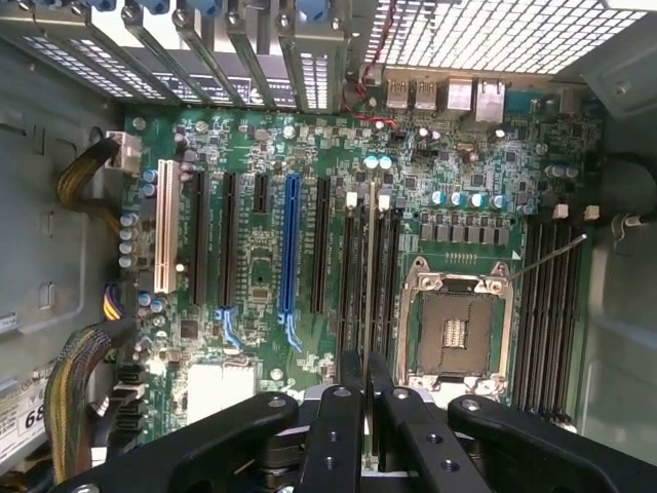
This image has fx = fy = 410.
Less than 100 millimeters from the camera: is that where the point at [52, 83] is?
No.
I'm wondering how far the square metal processor socket seen at [454, 329] is from the point at [639, 339]. Answer "NOT_FOUND" if you can't see it.
About 106 millimeters, straight-line.
is the point at [310, 167] further away than 100 millimeters from cam
Yes.
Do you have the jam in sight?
No.
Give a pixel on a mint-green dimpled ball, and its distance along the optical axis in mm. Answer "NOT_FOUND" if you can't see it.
NOT_FOUND
Check whether the camera can see a blue socket.
Yes.
